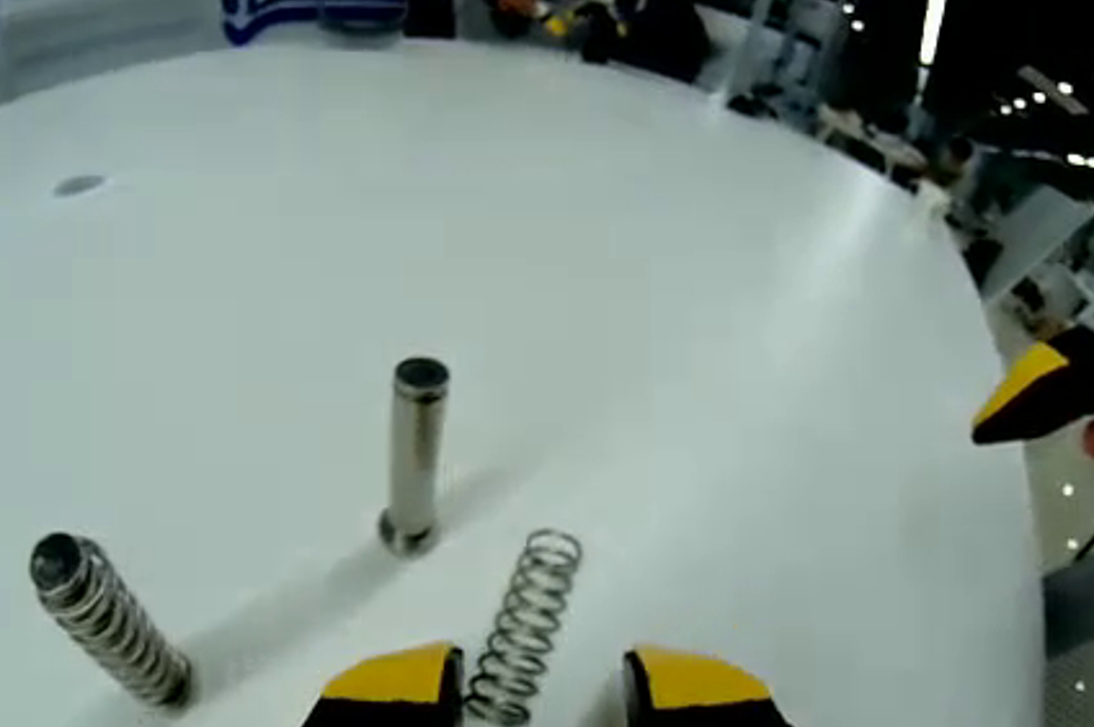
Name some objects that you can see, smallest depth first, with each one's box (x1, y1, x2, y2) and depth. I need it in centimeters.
- metal spring: [31, 534, 191, 706], 8.4 cm
- metal pin: [379, 358, 449, 557], 10.7 cm
- metal spring: [464, 528, 583, 727], 12.0 cm

